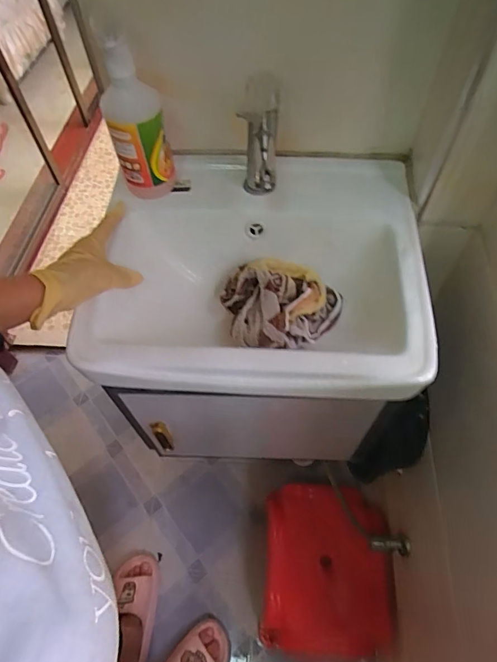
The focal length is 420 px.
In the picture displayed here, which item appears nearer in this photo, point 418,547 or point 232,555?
point 418,547

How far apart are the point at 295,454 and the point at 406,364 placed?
37.5 cm

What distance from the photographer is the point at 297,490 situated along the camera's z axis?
3.337 ft

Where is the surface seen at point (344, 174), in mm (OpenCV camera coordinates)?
(144, -235, 633)

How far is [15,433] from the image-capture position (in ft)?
0.803

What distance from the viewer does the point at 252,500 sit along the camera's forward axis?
4.081 feet

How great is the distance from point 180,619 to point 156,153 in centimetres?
109.0

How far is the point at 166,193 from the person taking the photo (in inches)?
24.20

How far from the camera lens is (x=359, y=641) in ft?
2.803

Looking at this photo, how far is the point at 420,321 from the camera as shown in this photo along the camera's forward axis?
492 mm

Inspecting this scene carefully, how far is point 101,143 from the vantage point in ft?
8.228

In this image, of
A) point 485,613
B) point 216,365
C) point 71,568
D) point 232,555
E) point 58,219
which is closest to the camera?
point 71,568

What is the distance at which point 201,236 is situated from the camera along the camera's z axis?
62.9 centimetres

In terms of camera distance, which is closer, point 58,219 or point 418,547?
point 418,547

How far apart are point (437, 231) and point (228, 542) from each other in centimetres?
99.0

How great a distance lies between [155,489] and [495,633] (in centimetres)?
88.6

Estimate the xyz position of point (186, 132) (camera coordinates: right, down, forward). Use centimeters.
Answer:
(-10.0, -32.2, 68.1)

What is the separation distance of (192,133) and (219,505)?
1010 millimetres

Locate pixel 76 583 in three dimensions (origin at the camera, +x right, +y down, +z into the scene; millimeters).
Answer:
(-85, 124, 206)

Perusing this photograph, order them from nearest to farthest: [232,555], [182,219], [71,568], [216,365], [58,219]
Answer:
1. [71,568]
2. [216,365]
3. [182,219]
4. [232,555]
5. [58,219]

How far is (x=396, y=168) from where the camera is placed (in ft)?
2.053

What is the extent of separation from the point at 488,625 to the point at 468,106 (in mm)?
856

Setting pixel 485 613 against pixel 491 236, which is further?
pixel 485 613
